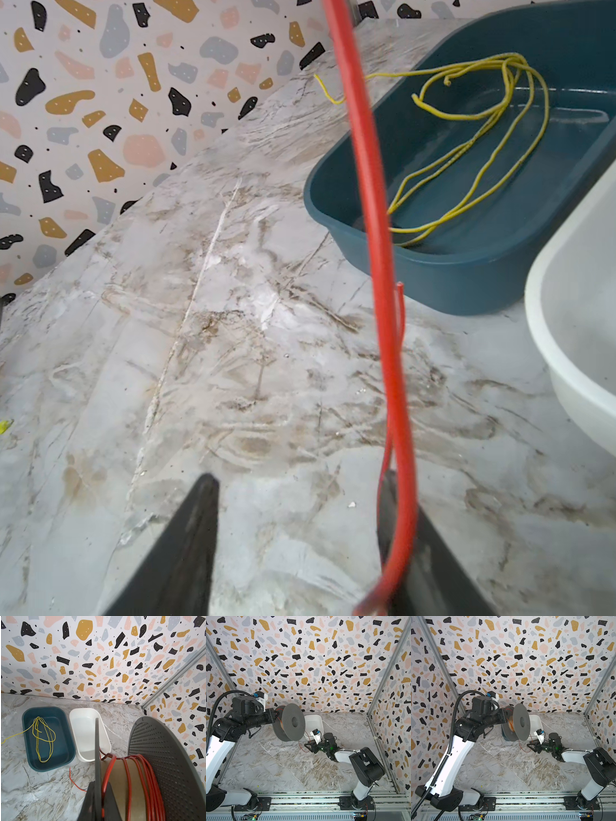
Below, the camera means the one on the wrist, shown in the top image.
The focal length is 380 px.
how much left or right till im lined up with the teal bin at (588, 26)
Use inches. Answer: That's 8.5 in right.
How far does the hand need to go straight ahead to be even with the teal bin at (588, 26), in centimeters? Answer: 26.0 cm ahead.
